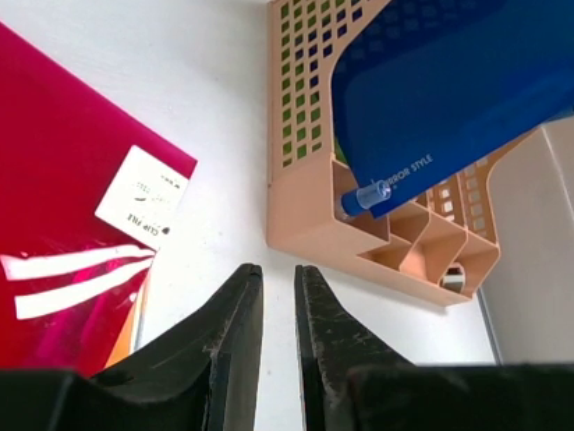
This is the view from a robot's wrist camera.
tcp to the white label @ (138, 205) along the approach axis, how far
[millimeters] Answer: 180 millimetres
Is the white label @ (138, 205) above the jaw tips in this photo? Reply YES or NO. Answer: YES
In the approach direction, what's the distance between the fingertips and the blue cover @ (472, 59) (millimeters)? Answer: 331 millimetres
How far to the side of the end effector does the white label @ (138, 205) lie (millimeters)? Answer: 114 millimetres left
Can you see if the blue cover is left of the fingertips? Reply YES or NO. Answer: NO
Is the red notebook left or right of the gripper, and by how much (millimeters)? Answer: 177 millimetres left
